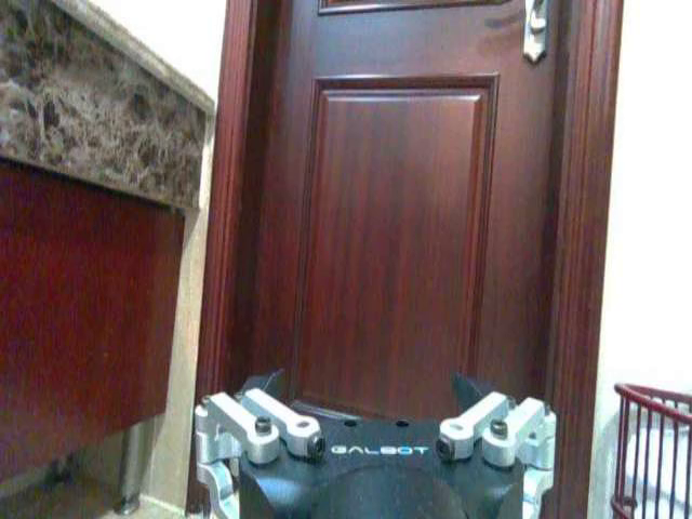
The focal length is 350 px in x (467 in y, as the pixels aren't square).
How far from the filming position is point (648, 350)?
582mm

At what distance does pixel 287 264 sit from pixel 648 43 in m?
0.786

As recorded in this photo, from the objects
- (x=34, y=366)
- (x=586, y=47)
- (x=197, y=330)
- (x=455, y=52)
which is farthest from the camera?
(x=197, y=330)

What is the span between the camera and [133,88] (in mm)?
640

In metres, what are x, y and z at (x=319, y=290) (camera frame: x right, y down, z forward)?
(-0.075, 0.045, 0.861)

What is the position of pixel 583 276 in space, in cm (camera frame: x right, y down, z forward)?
(40.2, 1.3, 59.9)

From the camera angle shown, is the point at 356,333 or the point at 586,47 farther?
the point at 356,333

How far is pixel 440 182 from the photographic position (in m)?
0.789

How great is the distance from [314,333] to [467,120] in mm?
515

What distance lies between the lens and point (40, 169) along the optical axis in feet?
1.770

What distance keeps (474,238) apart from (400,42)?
38.6cm

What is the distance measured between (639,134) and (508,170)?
0.721 ft

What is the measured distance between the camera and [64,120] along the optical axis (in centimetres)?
53.3

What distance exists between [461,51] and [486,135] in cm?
15.7

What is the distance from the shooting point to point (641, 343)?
23.05 inches

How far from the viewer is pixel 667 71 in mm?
593

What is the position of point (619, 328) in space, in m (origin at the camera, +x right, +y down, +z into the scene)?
(0.461, 0.080, 0.596)

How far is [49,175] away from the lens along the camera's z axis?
0.552m

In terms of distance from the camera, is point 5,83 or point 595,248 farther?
point 595,248

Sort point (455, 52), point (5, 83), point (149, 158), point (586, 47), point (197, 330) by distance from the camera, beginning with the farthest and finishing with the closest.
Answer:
point (197, 330) > point (455, 52) > point (149, 158) > point (586, 47) > point (5, 83)

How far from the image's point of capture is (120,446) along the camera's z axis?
2.638 ft

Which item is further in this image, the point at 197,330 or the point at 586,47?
the point at 197,330

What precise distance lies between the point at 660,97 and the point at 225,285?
882mm
